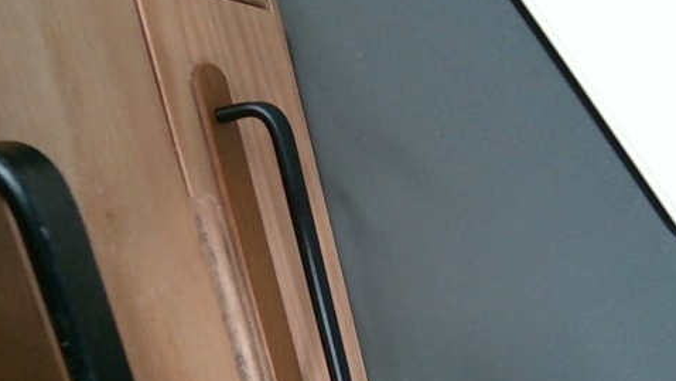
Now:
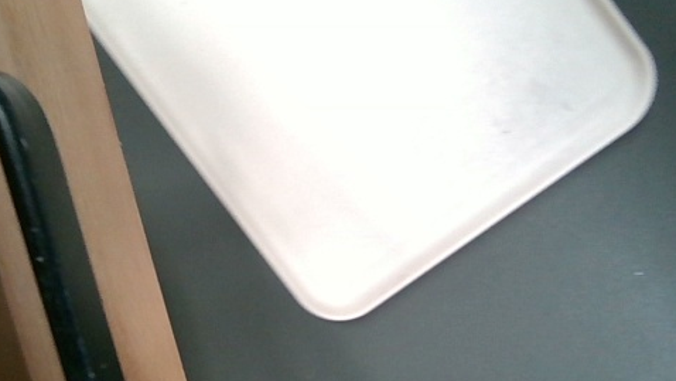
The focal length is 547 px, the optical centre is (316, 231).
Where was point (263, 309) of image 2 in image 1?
[622, 240]
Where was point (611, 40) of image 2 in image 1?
out of view
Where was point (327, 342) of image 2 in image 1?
out of view
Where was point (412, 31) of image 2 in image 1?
out of view
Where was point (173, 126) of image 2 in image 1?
[538, 19]
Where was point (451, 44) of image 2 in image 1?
out of view
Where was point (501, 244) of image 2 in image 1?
out of view
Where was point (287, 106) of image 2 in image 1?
out of view
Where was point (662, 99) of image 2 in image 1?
out of view
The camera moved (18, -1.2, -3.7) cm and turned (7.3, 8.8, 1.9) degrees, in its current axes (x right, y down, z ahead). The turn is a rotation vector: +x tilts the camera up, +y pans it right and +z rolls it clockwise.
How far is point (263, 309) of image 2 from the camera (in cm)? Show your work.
Same point in image 1: (622, 240)
Lens distortion: small
Without the rotation = (622, 240) rotated by (-7.3, -8.8, -1.9) degrees = (523, 299)
Disparity in x = 523 - 263 = 260 px
Pixels from centre = 523 - 316 = 207 px
Depth = (focal length · move right - pixels from centre · move ahead) / disparity = (547 · 18 - 207 · (-3.7)) / 260 = (9846 - (-765.9)) / 260 = 10611.9 / 260 = 40.8 cm
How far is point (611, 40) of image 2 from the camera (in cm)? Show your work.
Same point in image 1: out of view, so can't triangulate
Depth ≈ 34.0 cm
